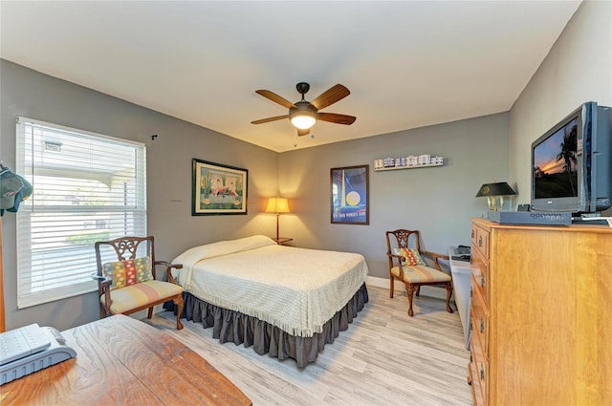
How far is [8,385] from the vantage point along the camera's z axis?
72cm

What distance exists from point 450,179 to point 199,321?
3.77 meters

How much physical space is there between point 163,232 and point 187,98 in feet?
5.47

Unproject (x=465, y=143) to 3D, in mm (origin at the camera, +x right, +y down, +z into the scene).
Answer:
(2201, -820, 3326)

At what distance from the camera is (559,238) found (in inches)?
36.7

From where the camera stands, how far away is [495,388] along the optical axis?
3.42 ft

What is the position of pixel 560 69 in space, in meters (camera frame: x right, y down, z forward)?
(1.79, -0.94, 1.69)

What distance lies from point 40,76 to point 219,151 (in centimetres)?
196

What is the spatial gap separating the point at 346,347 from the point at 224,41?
2.82m

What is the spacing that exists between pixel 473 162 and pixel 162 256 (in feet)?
14.1

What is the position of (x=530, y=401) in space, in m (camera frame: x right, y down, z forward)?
(0.91, 0.81, 0.98)

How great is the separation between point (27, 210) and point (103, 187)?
60 centimetres

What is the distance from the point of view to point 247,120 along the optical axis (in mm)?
3318

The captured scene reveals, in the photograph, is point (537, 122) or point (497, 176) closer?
point (537, 122)

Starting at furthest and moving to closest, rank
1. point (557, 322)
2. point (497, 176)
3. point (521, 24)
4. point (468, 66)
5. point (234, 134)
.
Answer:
1. point (234, 134)
2. point (497, 176)
3. point (468, 66)
4. point (521, 24)
5. point (557, 322)

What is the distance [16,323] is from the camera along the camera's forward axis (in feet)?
6.61

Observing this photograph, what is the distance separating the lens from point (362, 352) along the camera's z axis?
2.25 metres

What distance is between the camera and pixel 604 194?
1.02 m

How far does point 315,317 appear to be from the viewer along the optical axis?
6.62 ft

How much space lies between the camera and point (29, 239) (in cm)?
208

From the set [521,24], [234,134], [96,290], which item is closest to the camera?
[521,24]

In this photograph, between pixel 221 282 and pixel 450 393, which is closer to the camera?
pixel 450 393

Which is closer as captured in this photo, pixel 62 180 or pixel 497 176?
pixel 62 180
